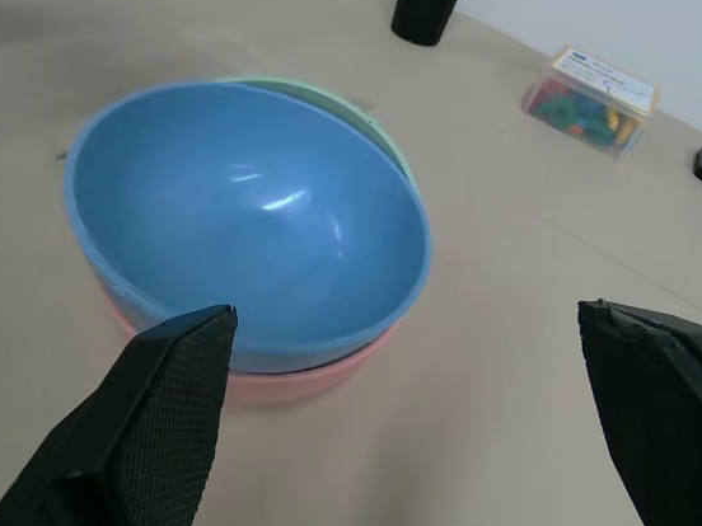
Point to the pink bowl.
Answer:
(307, 375)

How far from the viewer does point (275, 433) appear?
21.7 cm

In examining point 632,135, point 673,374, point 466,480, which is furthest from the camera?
point 632,135

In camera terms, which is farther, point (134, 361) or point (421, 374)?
point (421, 374)

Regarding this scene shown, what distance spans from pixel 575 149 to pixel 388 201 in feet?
1.087

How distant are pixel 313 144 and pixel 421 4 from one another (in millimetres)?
368

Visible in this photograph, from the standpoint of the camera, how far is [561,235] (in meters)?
0.383

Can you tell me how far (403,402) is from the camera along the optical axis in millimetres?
244

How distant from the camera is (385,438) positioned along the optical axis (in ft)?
0.750

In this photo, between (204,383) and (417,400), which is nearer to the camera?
(204,383)

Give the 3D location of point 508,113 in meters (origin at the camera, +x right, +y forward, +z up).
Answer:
(0.161, 0.512, 0.153)

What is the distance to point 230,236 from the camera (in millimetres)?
260

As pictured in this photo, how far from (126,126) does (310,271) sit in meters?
0.107

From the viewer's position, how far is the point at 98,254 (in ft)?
0.531

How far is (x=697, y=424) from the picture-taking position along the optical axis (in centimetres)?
6.3

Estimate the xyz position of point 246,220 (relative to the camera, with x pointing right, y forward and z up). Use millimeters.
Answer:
(-55, 266, 22)

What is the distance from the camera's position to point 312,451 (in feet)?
0.708

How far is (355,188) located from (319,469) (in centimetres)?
13.7
